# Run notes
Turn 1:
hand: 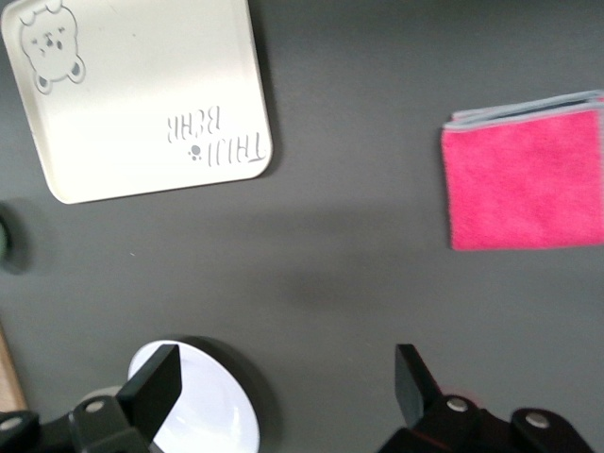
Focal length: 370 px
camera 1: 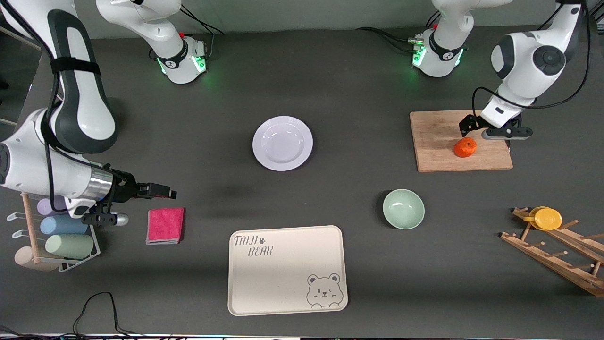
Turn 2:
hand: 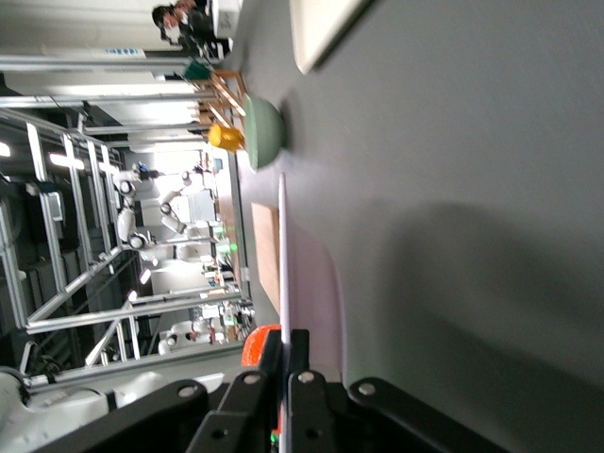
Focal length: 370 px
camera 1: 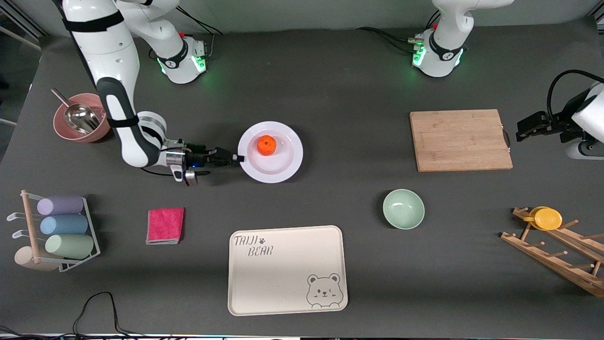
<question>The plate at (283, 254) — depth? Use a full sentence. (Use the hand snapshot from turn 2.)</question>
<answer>The plate at (283, 254) lies at roughly 180 millimetres from the camera.</answer>
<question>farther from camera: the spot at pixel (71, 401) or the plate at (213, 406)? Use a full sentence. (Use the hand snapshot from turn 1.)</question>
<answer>Seen from the camera, of the spot at pixel (71, 401) and the plate at (213, 406) the further one is the spot at pixel (71, 401).</answer>
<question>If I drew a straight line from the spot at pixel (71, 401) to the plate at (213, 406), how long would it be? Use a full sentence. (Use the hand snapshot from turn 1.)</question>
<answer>The distance separating the spot at pixel (71, 401) and the plate at (213, 406) is roughly 362 millimetres.</answer>
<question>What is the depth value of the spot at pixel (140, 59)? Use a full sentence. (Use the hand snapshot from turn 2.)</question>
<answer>Judging by eye, the spot at pixel (140, 59) is 1378 millimetres from the camera.</answer>
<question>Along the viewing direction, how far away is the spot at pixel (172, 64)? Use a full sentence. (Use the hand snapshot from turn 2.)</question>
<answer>Seen from the camera, the spot at pixel (172, 64) lies at a depth of 1385 millimetres.</answer>
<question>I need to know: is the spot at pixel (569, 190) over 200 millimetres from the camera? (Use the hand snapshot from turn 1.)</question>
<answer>Yes.</answer>
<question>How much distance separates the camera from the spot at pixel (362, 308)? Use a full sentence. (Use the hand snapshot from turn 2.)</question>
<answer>The spot at pixel (362, 308) lies at roughly 373 millimetres from the camera.</answer>
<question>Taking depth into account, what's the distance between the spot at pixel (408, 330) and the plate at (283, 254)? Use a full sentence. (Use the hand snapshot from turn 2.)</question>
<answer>The direct distance between the spot at pixel (408, 330) and the plate at (283, 254) works out to 158 millimetres.</answer>
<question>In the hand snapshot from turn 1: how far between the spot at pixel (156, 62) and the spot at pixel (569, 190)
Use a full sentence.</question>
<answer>The spot at pixel (156, 62) and the spot at pixel (569, 190) are 442 millimetres apart.</answer>
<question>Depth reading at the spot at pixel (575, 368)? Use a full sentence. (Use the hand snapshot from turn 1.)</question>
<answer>Along the camera's viewing axis, the spot at pixel (575, 368) is 334 millimetres out.</answer>
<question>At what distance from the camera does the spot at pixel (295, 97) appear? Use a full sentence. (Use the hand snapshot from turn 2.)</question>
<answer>Seen from the camera, the spot at pixel (295, 97) lies at a depth of 535 millimetres.</answer>
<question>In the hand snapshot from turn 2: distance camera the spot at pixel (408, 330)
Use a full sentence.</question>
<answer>The distance between the camera and the spot at pixel (408, 330) comes out to 289 millimetres.</answer>
